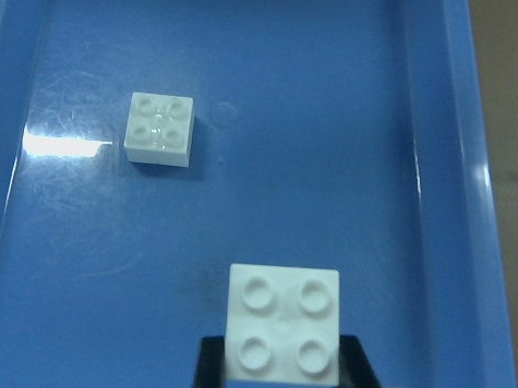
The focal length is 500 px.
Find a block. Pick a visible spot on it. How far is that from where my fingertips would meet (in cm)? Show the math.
Where the fingertips would meet: at (279, 371), depth ≈ 16.0 cm
Block: at (280, 338), depth ≈ 14.0 cm
Ahead = object depth − fingertip depth = 14.0 − 16.0 = -2.0 cm
Right of the fingertips ≈ -0.1 cm
Down from the fingertips ≈ -1.6 cm
Distance = √(ahead² + right² + down²) = √((-2.0)² + (-0.1)² + (-1.6)²) = 2.6 cm
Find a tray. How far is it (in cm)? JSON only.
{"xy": [68, 288], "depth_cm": 24.8}
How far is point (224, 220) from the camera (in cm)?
26.3
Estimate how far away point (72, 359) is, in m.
0.24
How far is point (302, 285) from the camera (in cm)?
14.4
